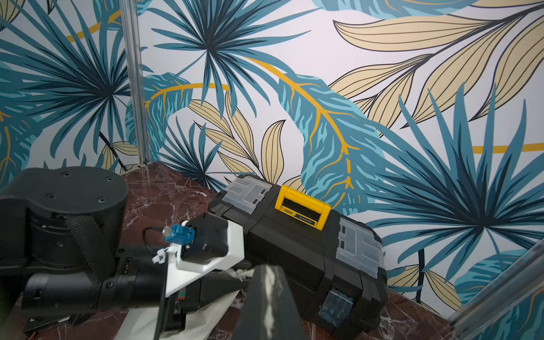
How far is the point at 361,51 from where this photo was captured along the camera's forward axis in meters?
0.43

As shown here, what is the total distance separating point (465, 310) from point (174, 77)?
3.528 ft

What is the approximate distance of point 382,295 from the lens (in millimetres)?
349

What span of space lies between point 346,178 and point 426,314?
1.341 feet

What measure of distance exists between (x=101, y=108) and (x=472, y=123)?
1030 millimetres

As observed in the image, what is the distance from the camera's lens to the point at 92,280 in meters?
0.17

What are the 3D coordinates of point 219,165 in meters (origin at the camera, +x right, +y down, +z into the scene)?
(-0.176, -0.004, 0.705)

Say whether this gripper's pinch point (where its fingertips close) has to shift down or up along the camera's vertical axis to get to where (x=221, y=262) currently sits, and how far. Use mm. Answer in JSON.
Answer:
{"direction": "down", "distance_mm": 24}

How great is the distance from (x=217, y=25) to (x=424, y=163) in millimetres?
634

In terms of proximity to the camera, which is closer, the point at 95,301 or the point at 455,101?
the point at 95,301

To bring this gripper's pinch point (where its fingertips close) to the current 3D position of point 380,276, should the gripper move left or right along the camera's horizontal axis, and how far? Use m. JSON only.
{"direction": "right", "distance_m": 0.220}

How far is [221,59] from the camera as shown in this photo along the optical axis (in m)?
0.57

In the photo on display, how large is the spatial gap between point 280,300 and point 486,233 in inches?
25.17

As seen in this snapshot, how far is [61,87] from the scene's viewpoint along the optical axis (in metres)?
0.55

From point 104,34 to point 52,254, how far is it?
0.72 meters

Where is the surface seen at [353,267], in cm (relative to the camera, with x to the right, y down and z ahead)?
(16.8, 18.3, 37.4)

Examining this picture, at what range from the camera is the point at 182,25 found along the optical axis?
1.896ft

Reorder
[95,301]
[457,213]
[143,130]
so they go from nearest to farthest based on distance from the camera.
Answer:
[95,301] < [457,213] < [143,130]

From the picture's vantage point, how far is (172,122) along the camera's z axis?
2.393 ft

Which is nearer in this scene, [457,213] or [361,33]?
[361,33]

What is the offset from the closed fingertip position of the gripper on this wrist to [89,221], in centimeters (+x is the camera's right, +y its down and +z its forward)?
(-12.9, -1.4, 4.2)

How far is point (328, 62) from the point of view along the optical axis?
0.46 metres

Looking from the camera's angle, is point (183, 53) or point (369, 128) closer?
point (369, 128)

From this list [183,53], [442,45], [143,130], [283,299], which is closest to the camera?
[283,299]

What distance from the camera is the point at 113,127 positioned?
0.71m

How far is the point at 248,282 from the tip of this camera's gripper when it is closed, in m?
0.17

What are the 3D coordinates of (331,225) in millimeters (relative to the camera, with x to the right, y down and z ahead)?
(155, 131, 459)
